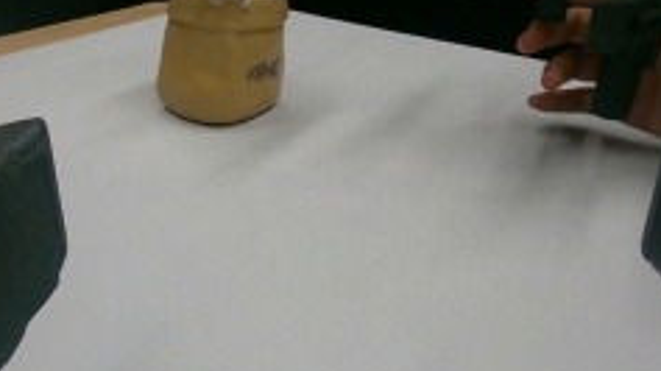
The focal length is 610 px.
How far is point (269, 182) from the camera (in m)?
0.322
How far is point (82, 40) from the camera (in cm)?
51.9
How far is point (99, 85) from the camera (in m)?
0.428
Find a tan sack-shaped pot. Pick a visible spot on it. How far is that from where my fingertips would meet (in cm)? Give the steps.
Where the fingertips would meet: pixel (363, 175), depth ≈ 11.2 cm
Tan sack-shaped pot: pixel (221, 65), depth ≈ 36.2 cm
Ahead = object depth - fingertip depth = 36.2 - 11.2 = 25.0 cm
Right of the fingertips ≈ -6.3 cm
Down from the fingertips ≈ -6.1 cm
Distance = sqrt(ahead^2 + right^2 + down^2) = sqrt(25.0^2 + (-6.3)^2 + (-6.1)^2) = 26.5 cm
